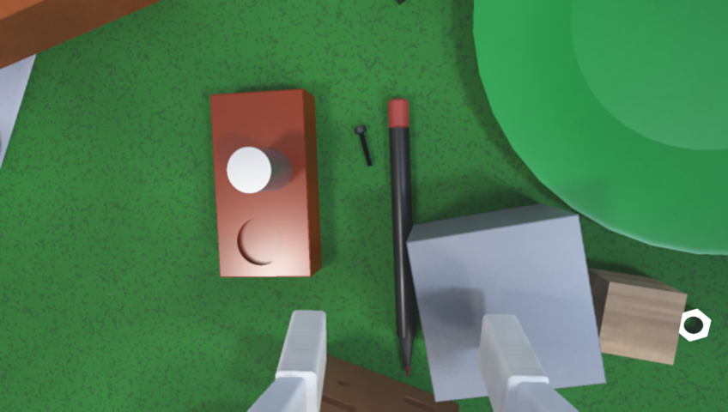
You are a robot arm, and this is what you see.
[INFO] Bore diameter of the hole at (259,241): 2.3 cm
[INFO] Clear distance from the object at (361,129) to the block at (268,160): 2.0 cm
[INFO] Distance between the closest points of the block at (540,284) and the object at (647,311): 0.7 cm
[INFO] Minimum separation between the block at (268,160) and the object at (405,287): 3.7 cm
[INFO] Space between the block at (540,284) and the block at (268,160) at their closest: 4.8 cm
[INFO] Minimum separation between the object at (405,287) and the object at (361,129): 0.9 cm
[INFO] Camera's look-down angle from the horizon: 81°
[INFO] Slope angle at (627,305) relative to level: 0°
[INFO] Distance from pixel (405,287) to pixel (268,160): 9.1 cm
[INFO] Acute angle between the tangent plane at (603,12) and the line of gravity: 90°
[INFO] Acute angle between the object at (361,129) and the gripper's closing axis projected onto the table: 74°
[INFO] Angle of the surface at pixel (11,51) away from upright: 0°
